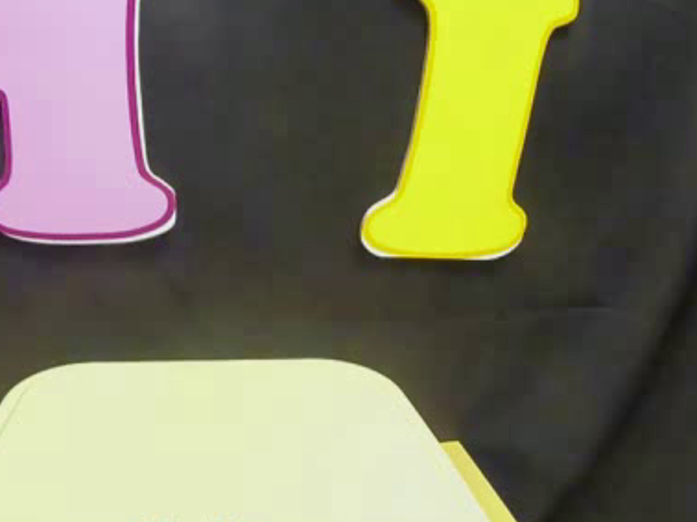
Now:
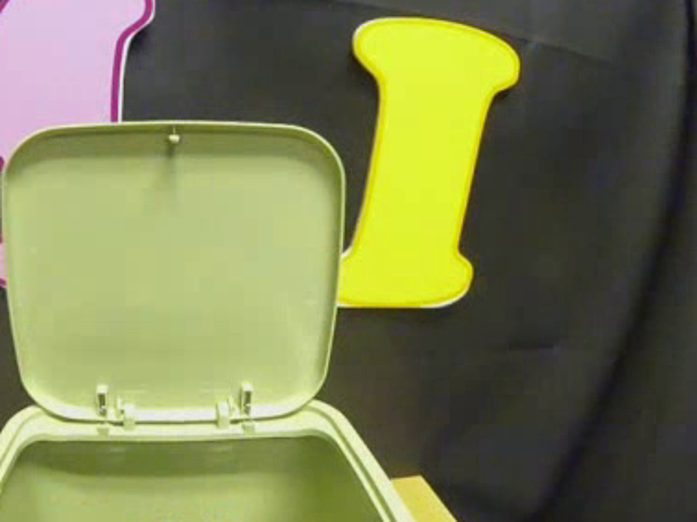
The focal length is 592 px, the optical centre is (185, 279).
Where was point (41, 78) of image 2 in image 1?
[47, 3]
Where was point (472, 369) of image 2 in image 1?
[519, 327]
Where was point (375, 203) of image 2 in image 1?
[422, 144]
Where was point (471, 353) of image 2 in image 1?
[518, 309]
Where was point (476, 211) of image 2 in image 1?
[532, 155]
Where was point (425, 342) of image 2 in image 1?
[472, 296]
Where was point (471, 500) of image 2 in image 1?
[509, 467]
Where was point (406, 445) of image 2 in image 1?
[444, 408]
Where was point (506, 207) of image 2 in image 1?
[561, 153]
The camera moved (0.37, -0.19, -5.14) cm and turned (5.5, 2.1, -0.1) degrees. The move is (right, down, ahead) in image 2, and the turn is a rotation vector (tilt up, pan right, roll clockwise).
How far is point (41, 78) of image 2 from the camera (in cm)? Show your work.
In image 1: (47, 3)
Lens distortion: too large to triangulate
Depth ~ 42.6 cm
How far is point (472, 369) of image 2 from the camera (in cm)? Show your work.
In image 1: (519, 327)
Lens distortion: too large to triangulate
Depth ~ 55.2 cm
